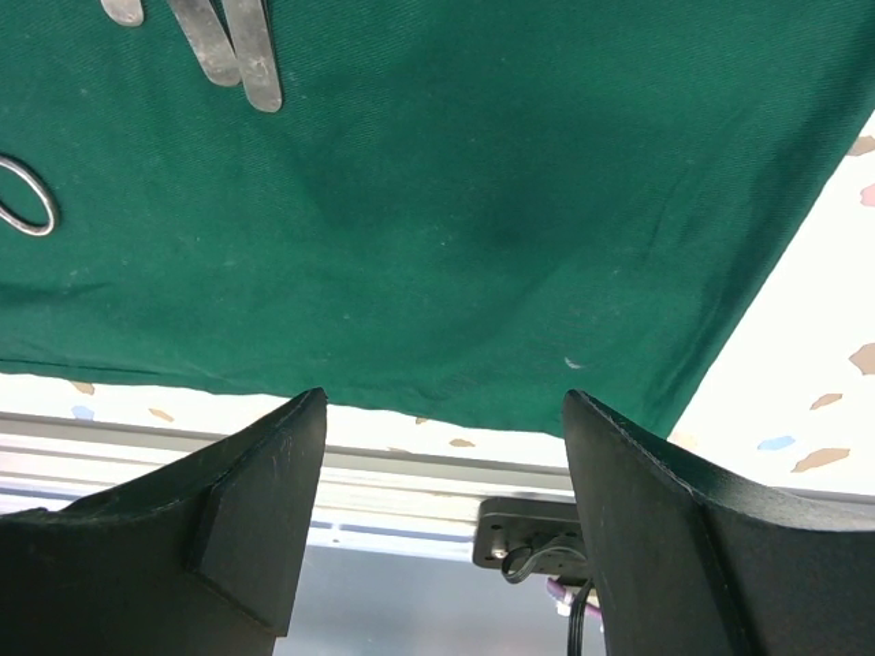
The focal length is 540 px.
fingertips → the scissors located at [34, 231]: 6.0 inches
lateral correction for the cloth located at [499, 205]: right
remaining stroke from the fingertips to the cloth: 2.1 inches
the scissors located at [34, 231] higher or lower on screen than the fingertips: higher
